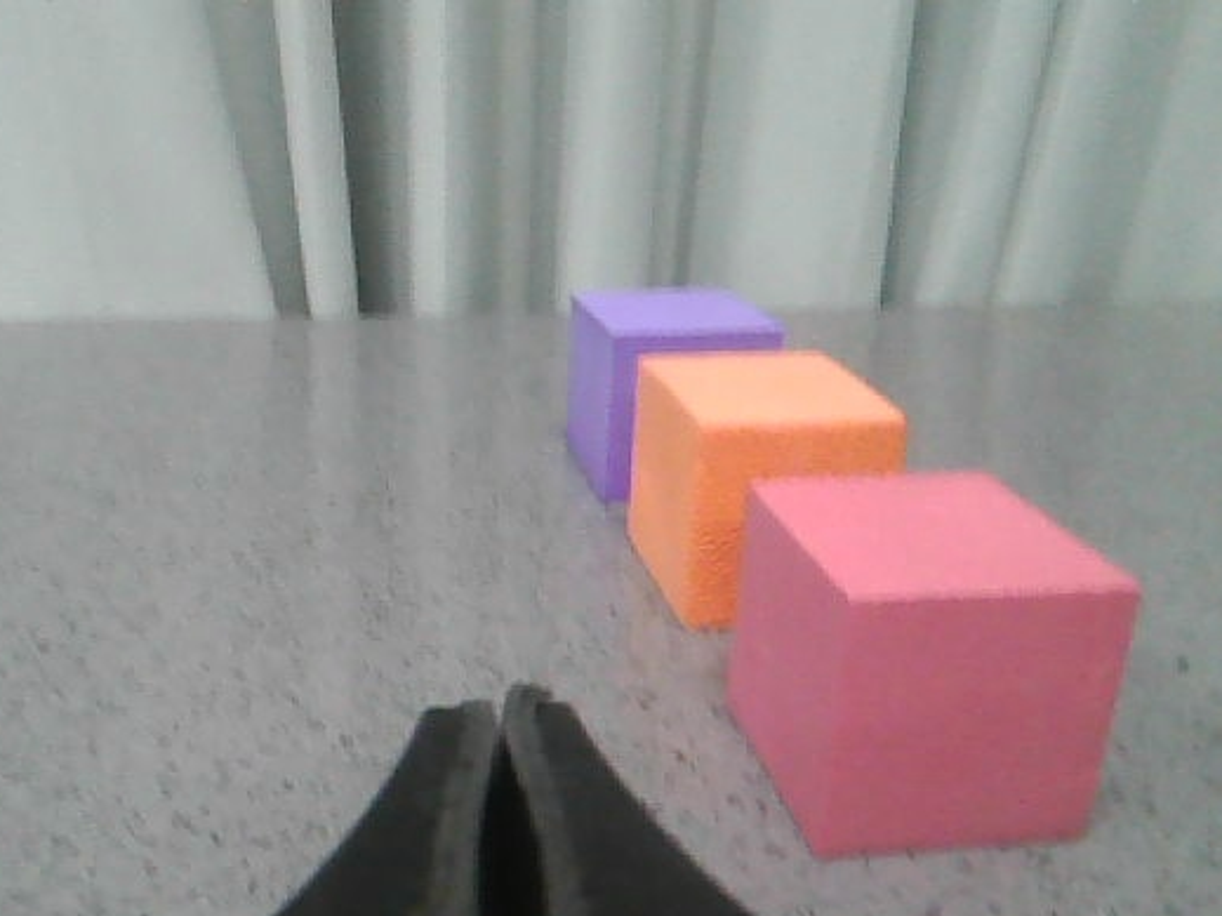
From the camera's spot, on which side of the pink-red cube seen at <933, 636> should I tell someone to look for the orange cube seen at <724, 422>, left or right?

Left

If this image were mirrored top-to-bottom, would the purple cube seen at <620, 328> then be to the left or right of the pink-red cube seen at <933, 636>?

Left

